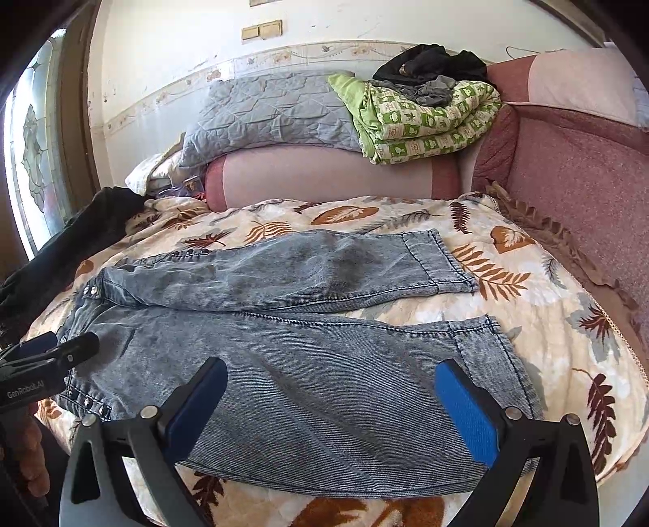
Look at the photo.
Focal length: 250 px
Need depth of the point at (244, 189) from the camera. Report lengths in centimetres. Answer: 68 cm
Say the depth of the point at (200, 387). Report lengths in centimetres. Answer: 8 cm
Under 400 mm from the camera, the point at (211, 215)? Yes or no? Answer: No
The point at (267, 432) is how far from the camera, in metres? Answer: 0.16 m
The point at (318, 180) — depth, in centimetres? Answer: 66 cm
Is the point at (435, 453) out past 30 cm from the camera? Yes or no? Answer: No
